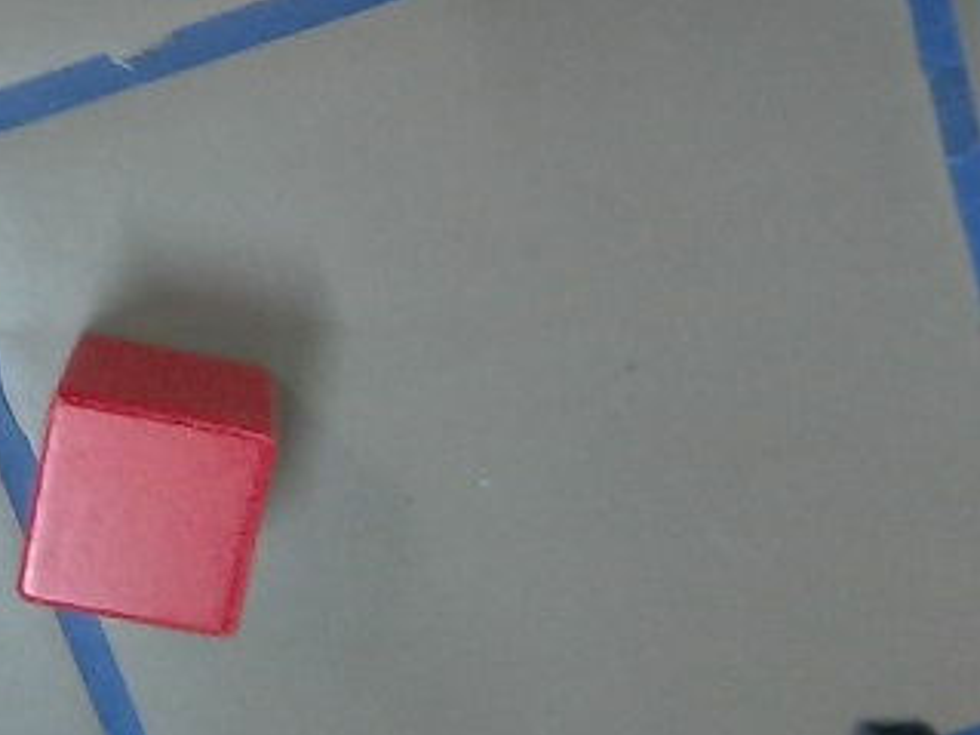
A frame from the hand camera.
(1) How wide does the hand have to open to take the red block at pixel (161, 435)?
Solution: 4.9 cm
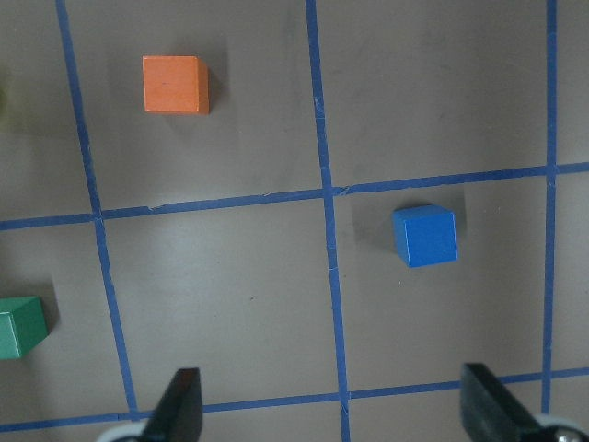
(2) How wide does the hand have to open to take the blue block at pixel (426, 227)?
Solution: 5.8 cm
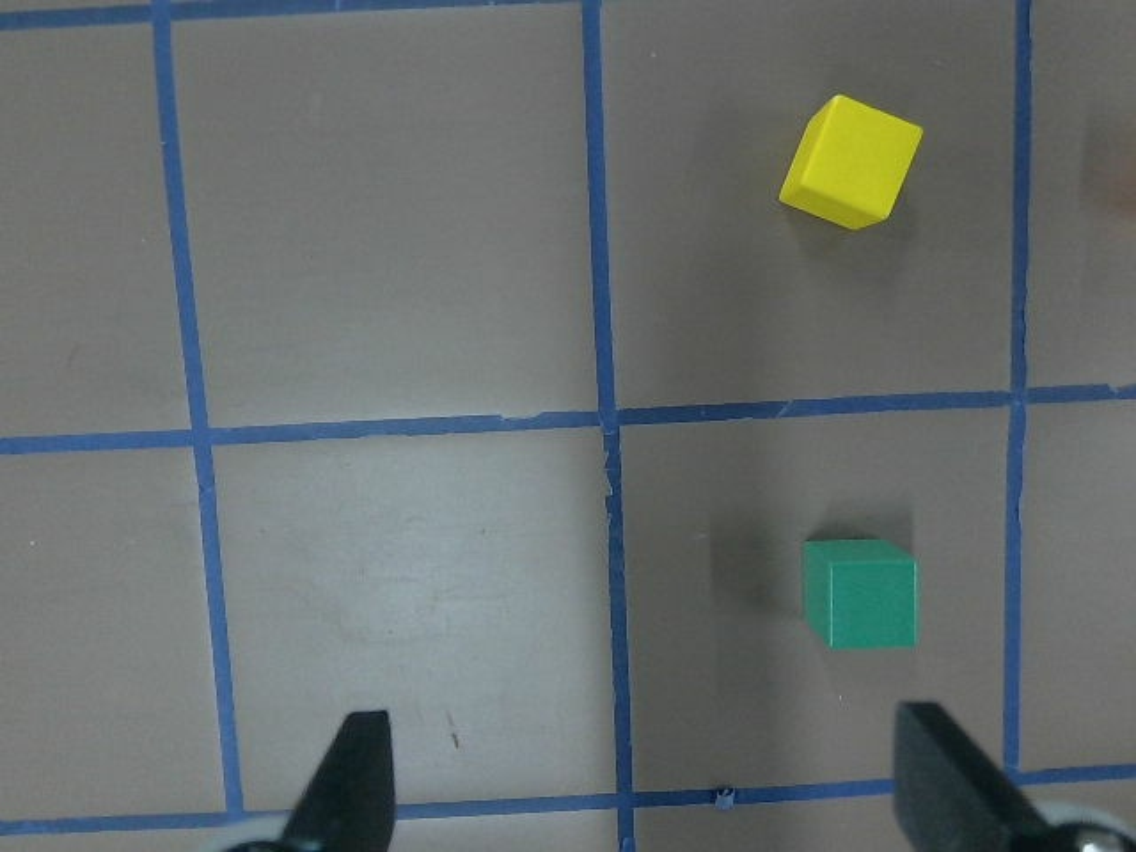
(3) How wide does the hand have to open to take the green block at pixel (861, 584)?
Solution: 6.2 cm
